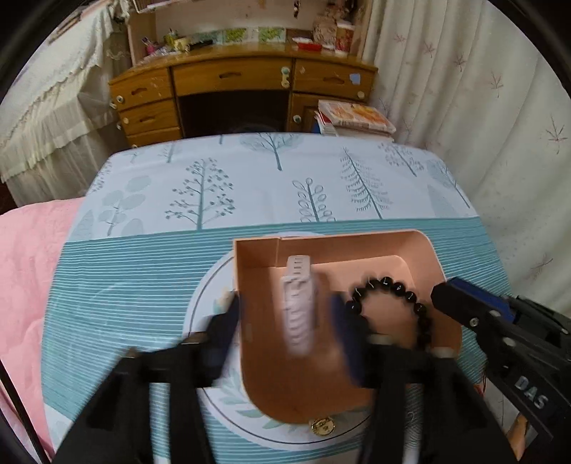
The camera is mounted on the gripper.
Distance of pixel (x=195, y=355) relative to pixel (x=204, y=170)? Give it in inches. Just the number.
10.2

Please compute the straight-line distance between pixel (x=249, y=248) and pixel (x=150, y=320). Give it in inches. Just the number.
4.6

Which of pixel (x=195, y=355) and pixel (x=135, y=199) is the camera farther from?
pixel (x=135, y=199)

